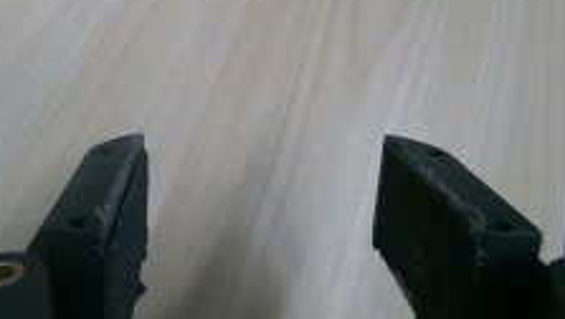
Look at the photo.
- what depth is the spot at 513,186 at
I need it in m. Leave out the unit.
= 0.163
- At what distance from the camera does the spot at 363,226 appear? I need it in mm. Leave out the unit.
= 143
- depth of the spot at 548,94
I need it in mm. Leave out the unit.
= 179
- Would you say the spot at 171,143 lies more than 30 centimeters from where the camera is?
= nope
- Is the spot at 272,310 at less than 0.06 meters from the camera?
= nope
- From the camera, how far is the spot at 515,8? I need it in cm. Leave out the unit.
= 18.8
